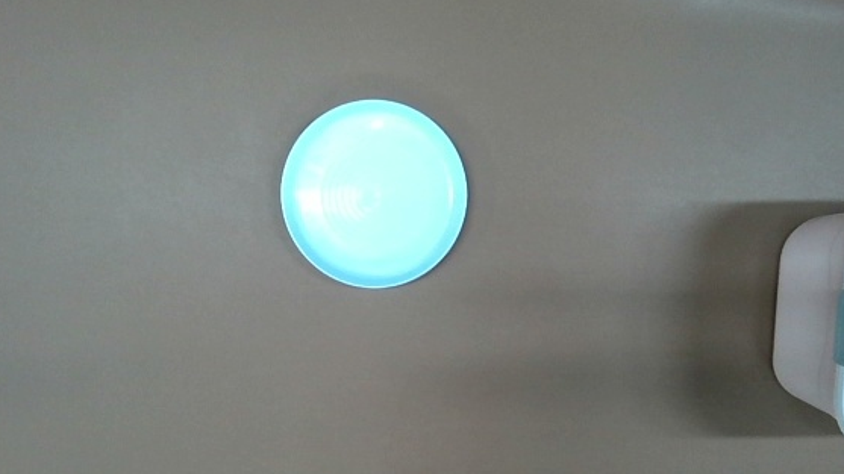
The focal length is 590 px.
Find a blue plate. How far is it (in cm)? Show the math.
Position in the image: (375, 179)
Edges: (374, 100), (374, 286)
Apparent size = 286 - 100 = 186 px
Physical size ~ 18.4 cm
Depth = focal length * physical size / apparent size = 590 * 18.4 / 186 = 58.4 cm
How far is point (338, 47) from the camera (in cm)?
58.4
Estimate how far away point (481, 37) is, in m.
0.587
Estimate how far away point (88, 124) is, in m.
0.584
